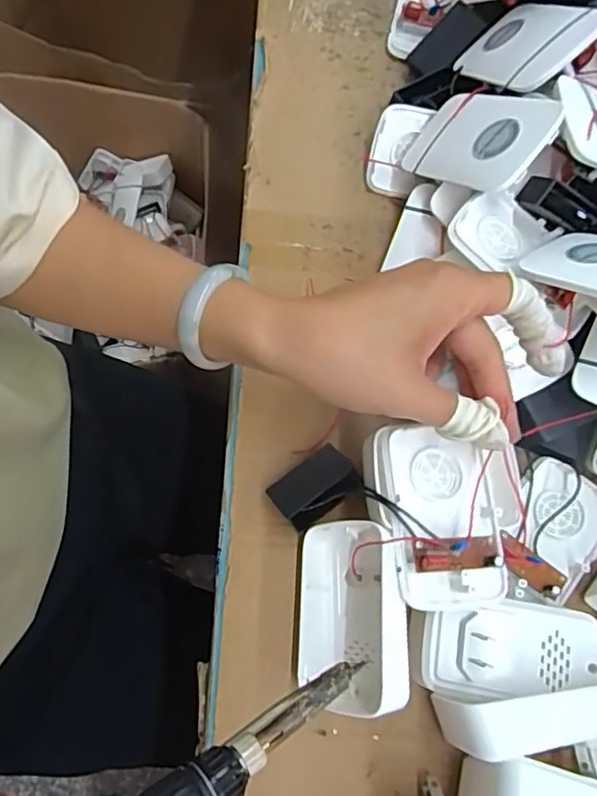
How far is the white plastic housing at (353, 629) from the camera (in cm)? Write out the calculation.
Edge pixels: (353, 520), (353, 719)
True size ≈ 10.7 cm
Size in the image = 719 - 520 = 199 px
Focal length ≈ 590 px
Distance = focal length · true size / size in the image = 590 · 10.7 / 199 = 31.7 cm
